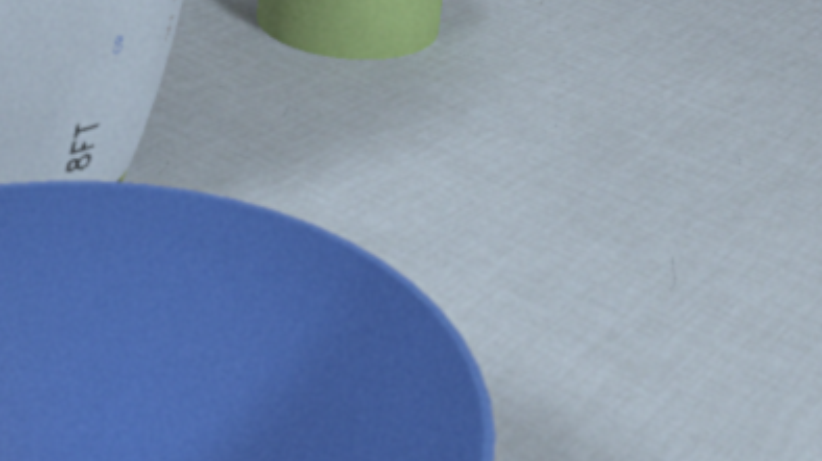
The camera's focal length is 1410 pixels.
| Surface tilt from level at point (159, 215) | 85° |
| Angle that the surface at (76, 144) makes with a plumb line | 15° |
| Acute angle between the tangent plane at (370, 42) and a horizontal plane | 90° |
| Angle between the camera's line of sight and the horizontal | 31° |
